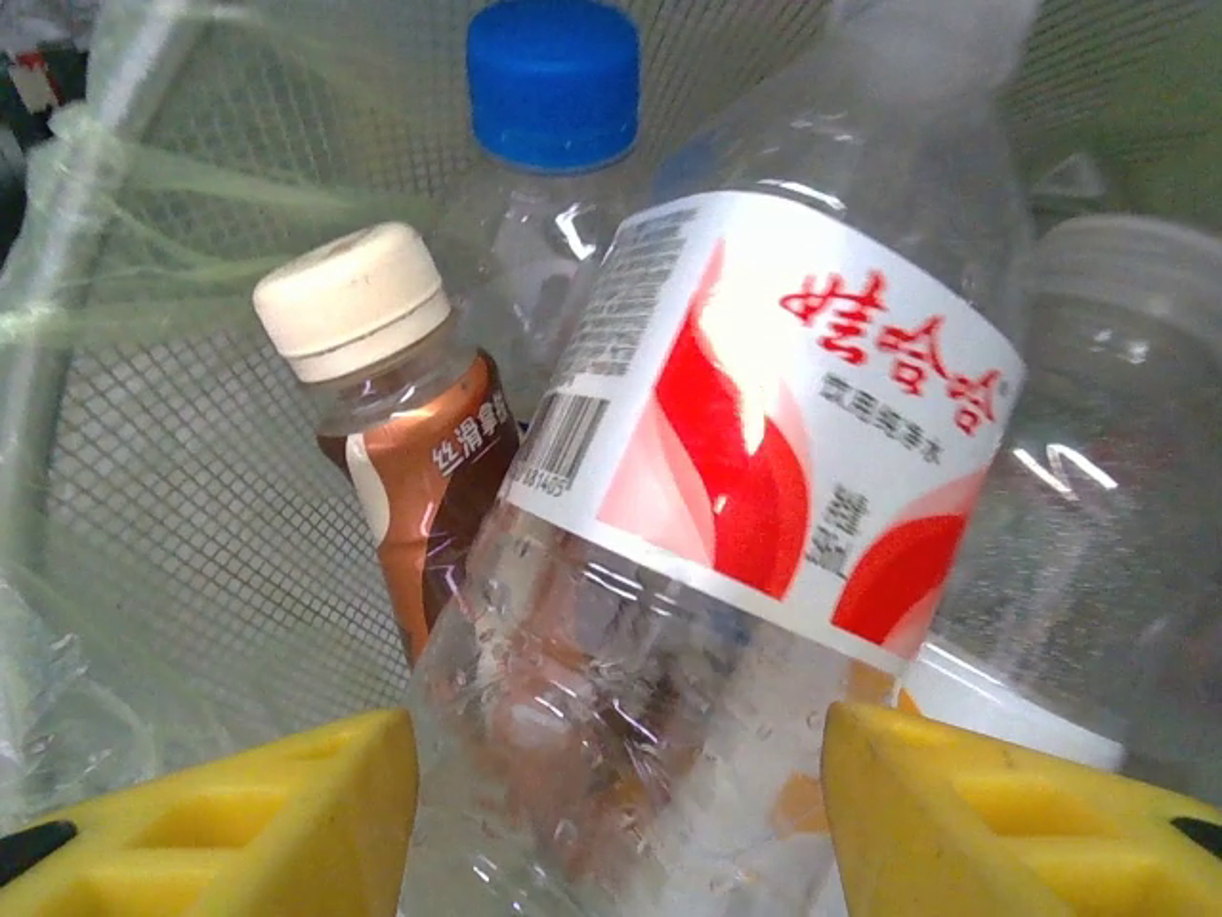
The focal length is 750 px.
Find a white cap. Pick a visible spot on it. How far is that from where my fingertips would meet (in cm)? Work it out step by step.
Where the fingertips would meet: at (622, 741), depth ~ 9.3 cm
White cap: at (363, 297), depth ~ 12.9 cm
Ahead = object depth - fingertip depth = 12.9 - 9.3 = 3.6 cm
Right of the fingertips ~ -4.4 cm
Down from the fingertips ~ -6.3 cm
Distance = sqrt(ahead**2 + right**2 + down**2) = sqrt(3.6**2 + (-4.4)**2 + (-6.3)**2) = 8.5 cm
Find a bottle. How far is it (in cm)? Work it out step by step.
Location: (417, 425)
Edges: (339, 466), (503, 394)
Size in the image = sqrt((503 - 339)**2 + (466 - 394)**2) = 179 px
True size ~ 3.4 cm
Depth = focal length * true size / size in the image = 750 * 3.4 / 179 = 14.2 cm
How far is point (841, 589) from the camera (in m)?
0.096
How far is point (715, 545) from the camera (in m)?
0.093
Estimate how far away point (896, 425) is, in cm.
9.8
